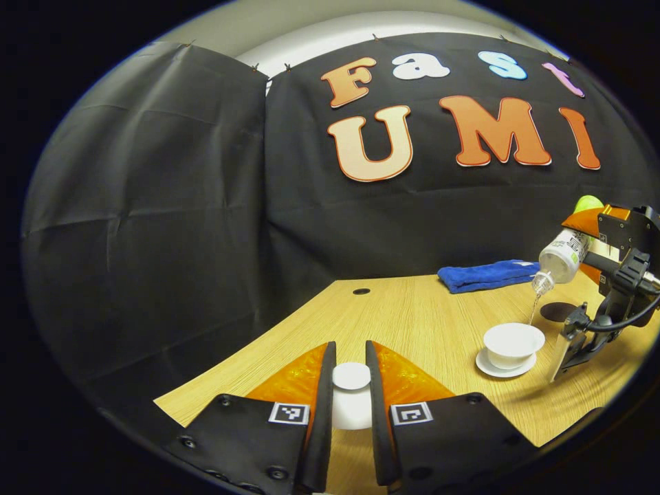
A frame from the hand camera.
> Work out how far the surface at column 295, row 326 is from the camera's viewpoint.
0.480 m
> Which is nearer in depth, the surface at column 441, row 205 or the surface at column 315, row 236?
the surface at column 441, row 205
> I want to know how far the surface at column 355, row 161 is from the camera.
0.744 m
> how far away is the surface at column 255, row 163 from the camera in this shot
0.806 m
> From the camera's point of view, is the surface at column 339, row 282 or the surface at column 168, row 212 farther away?
the surface at column 339, row 282
